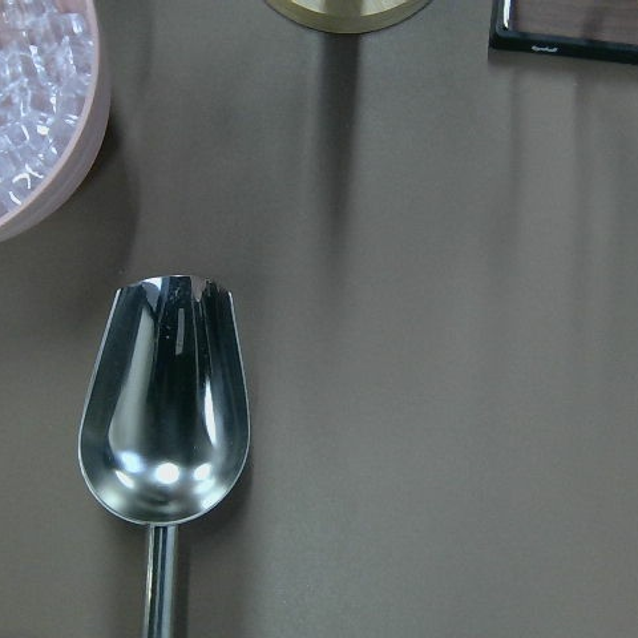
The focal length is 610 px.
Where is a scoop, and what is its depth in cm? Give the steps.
Pixel: (165, 422)
Edge pixels: (79, 438), (241, 471)
Size in the image = √((241 - 79)² + (471 - 438)²) = 165 px
Real size ≈ 9.4 cm
Distance from the camera = focal length · real size / size in the image = 610 · 9.4 / 165 = 34.8 cm
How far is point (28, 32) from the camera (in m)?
0.35
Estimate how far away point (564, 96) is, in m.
0.39
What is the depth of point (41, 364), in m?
0.39
